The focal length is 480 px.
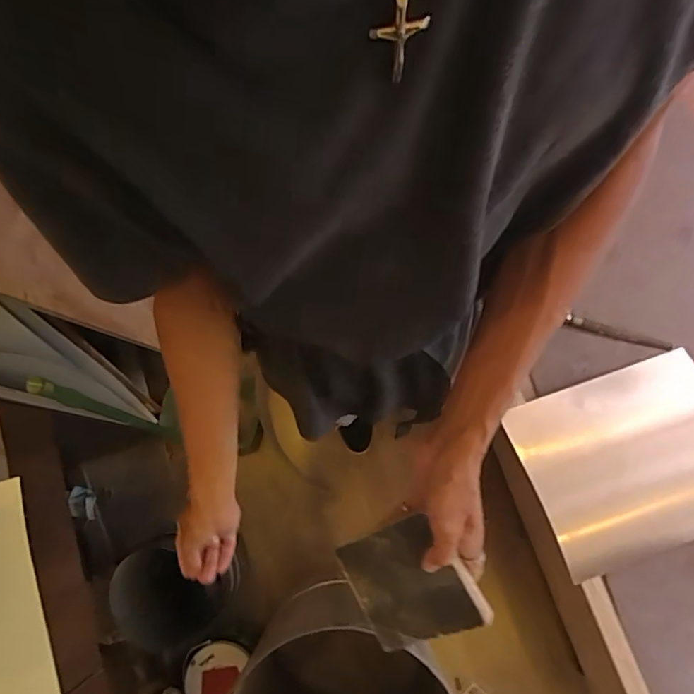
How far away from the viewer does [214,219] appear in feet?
0.805

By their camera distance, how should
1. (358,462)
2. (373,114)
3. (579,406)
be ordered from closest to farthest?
(373,114)
(579,406)
(358,462)

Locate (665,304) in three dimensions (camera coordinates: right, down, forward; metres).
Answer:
(0.656, -0.077, 1.125)

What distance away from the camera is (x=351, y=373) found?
494 mm

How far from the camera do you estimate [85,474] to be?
123.1 centimetres

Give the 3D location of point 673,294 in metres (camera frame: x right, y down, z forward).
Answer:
(0.677, -0.098, 1.137)

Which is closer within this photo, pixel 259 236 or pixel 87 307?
pixel 259 236

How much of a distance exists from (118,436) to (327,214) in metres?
1.334

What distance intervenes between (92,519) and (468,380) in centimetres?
118.0

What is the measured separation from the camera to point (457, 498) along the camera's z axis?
1.320ft

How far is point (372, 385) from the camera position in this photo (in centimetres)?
50.9

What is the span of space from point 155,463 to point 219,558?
3.005 feet

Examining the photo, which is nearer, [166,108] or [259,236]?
[166,108]

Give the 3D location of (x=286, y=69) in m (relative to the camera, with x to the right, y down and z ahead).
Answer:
(-0.024, -0.100, 0.187)

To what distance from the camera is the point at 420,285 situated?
351 mm

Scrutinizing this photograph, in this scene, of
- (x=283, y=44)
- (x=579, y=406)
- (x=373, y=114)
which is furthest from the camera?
(x=579, y=406)

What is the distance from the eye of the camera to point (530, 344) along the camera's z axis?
407 millimetres

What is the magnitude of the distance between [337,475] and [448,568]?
85.1cm

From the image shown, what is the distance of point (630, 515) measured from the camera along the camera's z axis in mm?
1041

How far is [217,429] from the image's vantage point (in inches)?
19.97

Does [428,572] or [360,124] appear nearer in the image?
[360,124]

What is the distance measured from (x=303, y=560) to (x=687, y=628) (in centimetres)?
76.5

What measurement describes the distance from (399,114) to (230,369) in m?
0.352
